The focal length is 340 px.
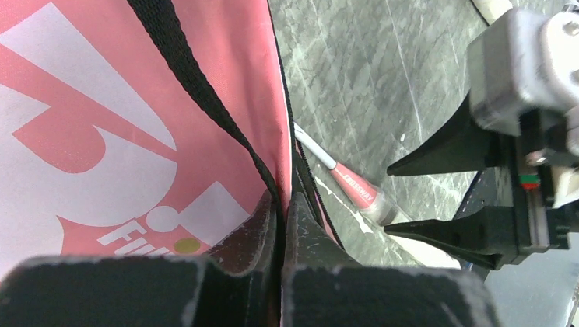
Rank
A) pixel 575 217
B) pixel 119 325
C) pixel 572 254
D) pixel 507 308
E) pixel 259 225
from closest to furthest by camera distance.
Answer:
1. pixel 119 325
2. pixel 259 225
3. pixel 575 217
4. pixel 507 308
5. pixel 572 254

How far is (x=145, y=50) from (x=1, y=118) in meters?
0.07

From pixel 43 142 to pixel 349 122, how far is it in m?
0.20

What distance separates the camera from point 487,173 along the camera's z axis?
395 millimetres

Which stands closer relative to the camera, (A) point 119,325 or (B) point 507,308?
(A) point 119,325

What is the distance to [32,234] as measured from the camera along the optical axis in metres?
0.17

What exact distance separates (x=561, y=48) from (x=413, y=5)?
203mm

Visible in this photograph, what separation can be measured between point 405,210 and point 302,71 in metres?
0.17

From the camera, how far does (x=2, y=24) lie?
145 millimetres

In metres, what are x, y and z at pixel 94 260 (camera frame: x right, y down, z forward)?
(-0.020, 0.010, 0.036)

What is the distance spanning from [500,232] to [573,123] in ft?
0.23

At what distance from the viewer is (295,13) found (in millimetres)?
223

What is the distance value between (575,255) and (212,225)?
0.75 metres

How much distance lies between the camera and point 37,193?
16.2 cm

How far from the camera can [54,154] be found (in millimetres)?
162

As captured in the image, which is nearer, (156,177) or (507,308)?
(156,177)

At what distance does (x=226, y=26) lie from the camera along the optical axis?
0.16 m

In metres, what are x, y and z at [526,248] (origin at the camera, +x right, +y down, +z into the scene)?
(0.109, 0.039, 0.150)

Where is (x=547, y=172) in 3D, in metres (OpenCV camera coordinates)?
(0.121, 0.004, 0.151)

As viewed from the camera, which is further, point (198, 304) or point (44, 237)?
point (44, 237)

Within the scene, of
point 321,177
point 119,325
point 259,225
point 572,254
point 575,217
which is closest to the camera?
point 119,325

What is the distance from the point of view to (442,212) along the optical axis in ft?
1.17

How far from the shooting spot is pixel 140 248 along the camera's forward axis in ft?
0.61
